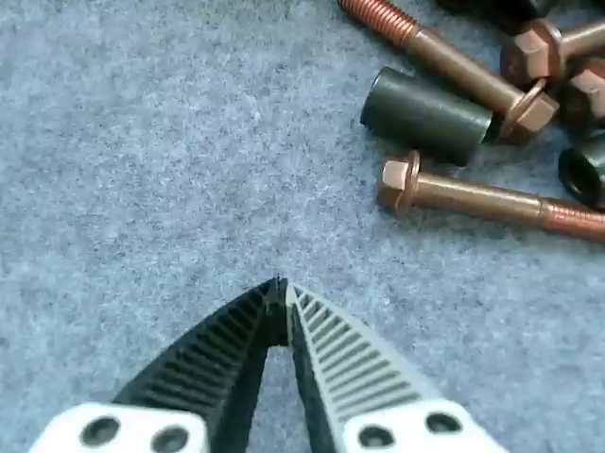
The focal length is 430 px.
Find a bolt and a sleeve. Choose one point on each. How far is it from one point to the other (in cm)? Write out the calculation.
Bolt: pixel (473, 198), depth ≈ 14.1 cm
Sleeve: pixel (425, 115), depth ≈ 14.0 cm
Offset in the image plane ≈ 3.1 cm
Depth offset = 14.1 - 14.0 = 0.1 cm
Total distance = sqrt(offset in the image plane^2 + depth offset^2) = sqrt(3.1^2 + 0.1^2) = 3.1 cm
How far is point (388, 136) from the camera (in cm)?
15.0
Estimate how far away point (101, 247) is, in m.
0.161
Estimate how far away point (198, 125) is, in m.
0.159
